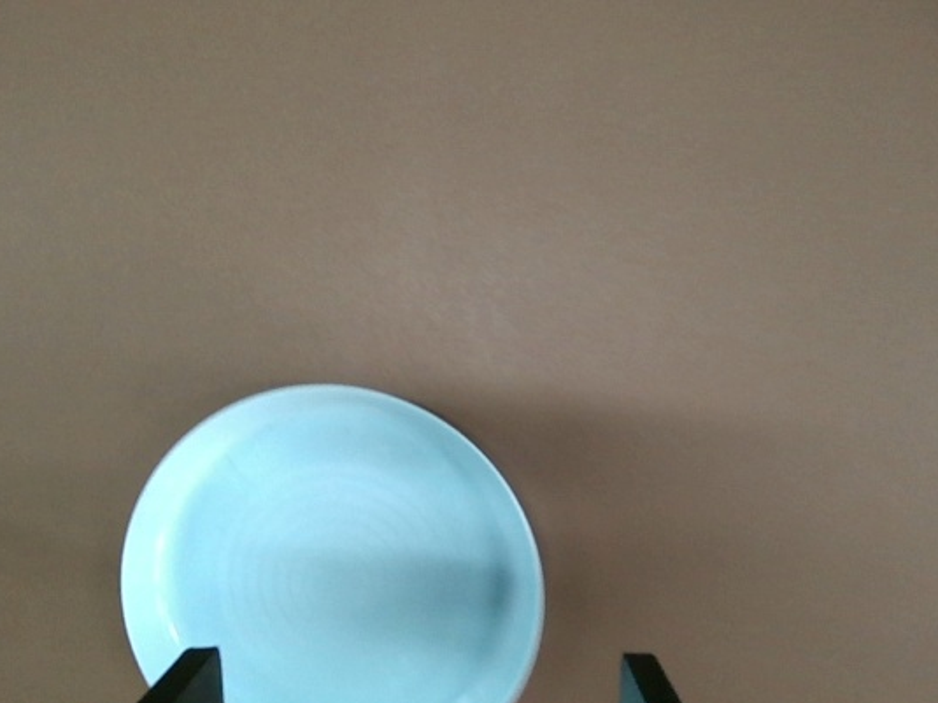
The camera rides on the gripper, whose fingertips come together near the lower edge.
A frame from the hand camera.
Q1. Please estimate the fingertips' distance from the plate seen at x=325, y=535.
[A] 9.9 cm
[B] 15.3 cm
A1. B

